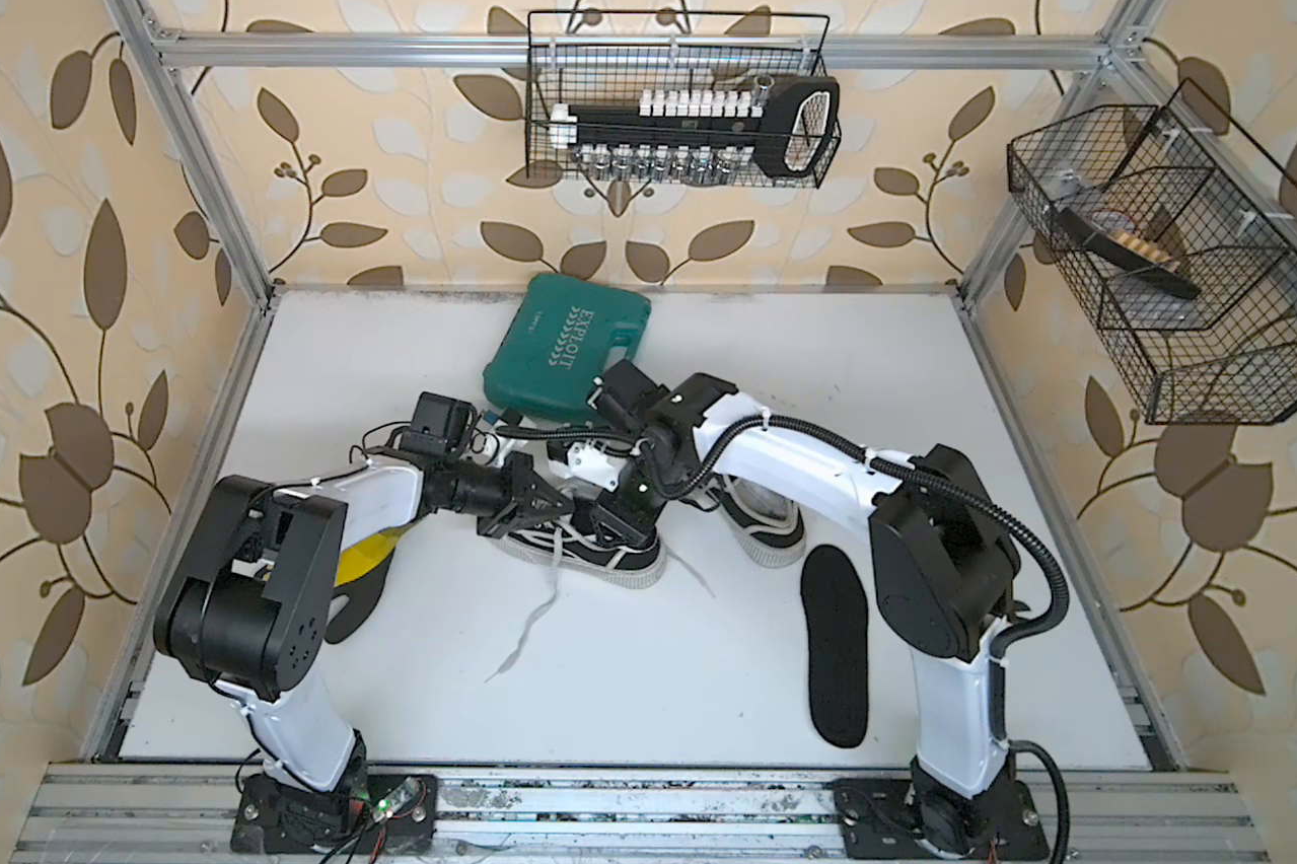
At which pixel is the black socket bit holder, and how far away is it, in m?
(791, 126), 0.853 m
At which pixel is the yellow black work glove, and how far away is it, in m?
(361, 573), 0.898 m
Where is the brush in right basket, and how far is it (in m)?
(1113, 232), 0.761 m
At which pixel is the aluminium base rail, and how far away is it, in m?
(104, 841), 0.737 m
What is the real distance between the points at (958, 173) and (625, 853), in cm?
98.7
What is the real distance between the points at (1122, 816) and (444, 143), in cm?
111.1
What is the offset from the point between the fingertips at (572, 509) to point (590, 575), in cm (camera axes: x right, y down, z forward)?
2.2, 8.0, 0.7
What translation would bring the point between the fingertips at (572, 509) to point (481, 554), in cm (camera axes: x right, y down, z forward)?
-11.3, 6.3, 3.9
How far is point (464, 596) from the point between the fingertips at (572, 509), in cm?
17.4
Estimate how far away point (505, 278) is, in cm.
121.9
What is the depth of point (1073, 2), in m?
0.904
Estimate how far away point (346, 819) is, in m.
0.674
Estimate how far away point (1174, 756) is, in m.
0.835
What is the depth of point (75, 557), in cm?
82.6
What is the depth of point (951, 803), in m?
0.651
